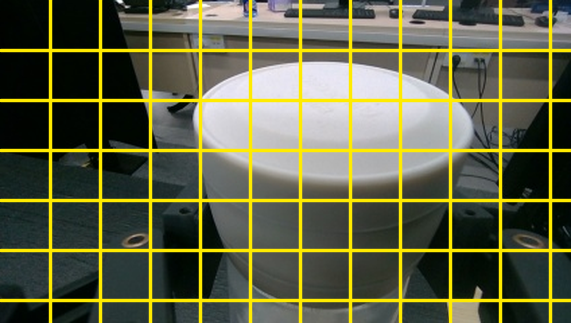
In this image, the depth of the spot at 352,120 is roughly 6 centimeters.
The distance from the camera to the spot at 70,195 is 25 centimeters.
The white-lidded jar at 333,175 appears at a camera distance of 5 centimeters.
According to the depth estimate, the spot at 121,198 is 25 centimeters from the camera.
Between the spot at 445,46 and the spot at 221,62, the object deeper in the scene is the spot at 221,62.
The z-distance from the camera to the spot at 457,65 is 128 centimeters.
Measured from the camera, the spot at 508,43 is 119 centimeters away.
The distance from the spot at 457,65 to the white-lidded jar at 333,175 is 150 centimeters.
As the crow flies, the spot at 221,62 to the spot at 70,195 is 138 centimeters.
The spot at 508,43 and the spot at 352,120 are 152 centimeters apart.
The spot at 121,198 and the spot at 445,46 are 139 centimeters apart.
